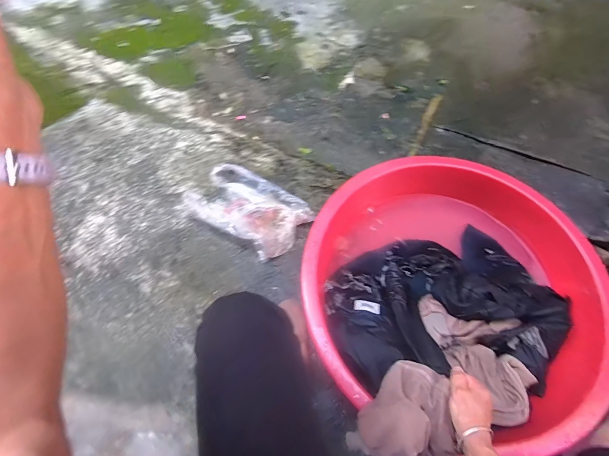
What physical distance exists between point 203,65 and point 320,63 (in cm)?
48.5

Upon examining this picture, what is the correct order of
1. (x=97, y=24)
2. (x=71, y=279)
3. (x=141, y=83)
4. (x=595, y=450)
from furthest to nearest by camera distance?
1. (x=97, y=24)
2. (x=141, y=83)
3. (x=71, y=279)
4. (x=595, y=450)

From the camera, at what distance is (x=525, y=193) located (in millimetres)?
835

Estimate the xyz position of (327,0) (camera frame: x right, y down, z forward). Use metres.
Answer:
(0.105, -1.053, 1.532)

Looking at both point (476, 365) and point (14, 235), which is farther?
point (476, 365)

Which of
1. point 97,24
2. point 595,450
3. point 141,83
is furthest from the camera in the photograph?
point 97,24

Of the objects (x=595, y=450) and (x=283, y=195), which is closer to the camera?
(x=595, y=450)

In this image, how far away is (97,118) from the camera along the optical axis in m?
1.18

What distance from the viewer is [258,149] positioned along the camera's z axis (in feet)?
3.75

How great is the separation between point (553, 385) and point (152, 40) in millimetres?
1796

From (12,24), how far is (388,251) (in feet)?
5.91

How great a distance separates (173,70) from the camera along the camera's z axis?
1.35 m

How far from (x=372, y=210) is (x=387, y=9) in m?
1.14

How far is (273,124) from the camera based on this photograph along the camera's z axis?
1.25m

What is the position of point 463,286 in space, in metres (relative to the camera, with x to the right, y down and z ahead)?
(0.377, 0.139, 0.787)

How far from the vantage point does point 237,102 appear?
1.28 meters

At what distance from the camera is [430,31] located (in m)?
1.56

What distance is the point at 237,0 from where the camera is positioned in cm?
157.3

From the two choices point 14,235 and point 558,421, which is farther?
point 558,421

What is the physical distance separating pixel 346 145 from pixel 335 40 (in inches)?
21.14

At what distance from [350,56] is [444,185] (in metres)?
0.76

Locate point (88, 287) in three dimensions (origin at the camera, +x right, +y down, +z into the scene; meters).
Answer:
(-0.572, 0.156, 0.876)

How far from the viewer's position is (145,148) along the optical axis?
3.665 ft
